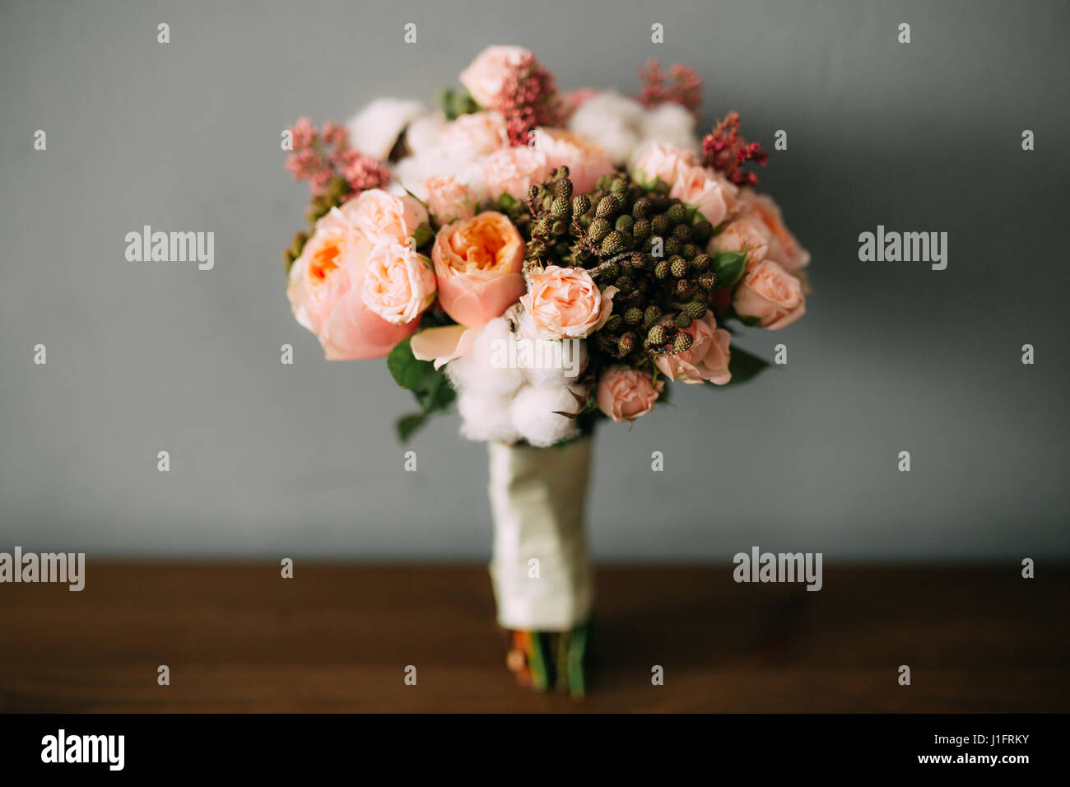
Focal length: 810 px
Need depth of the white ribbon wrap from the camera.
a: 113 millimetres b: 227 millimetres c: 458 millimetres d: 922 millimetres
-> c: 458 millimetres
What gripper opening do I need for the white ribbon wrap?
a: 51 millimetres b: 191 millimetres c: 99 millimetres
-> a: 51 millimetres
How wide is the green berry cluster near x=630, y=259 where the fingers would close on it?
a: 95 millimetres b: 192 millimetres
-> a: 95 millimetres
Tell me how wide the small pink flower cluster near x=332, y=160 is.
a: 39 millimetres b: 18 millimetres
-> a: 39 millimetres
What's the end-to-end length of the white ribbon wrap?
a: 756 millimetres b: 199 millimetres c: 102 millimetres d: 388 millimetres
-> c: 102 millimetres
